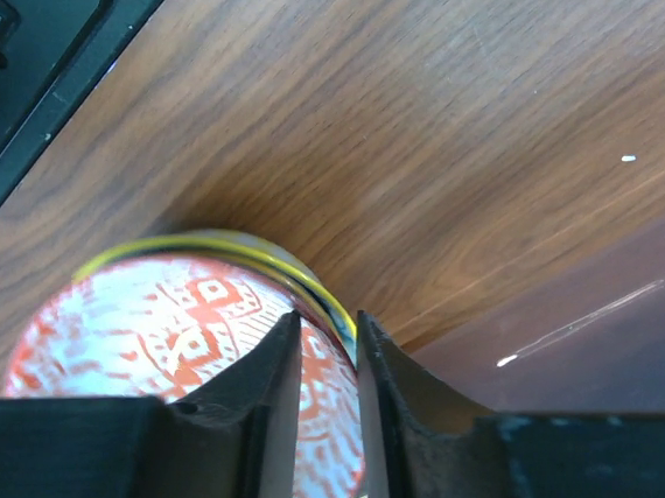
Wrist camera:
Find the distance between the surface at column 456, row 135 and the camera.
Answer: Roughly 184mm.
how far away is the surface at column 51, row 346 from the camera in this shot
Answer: It's 151mm away.
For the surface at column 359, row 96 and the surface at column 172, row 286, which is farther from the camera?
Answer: The surface at column 359, row 96 sits farther back.
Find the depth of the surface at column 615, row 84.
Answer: That's 172mm.
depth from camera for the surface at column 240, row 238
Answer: Looks like 183mm.
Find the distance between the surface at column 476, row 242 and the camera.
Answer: Approximately 210mm.
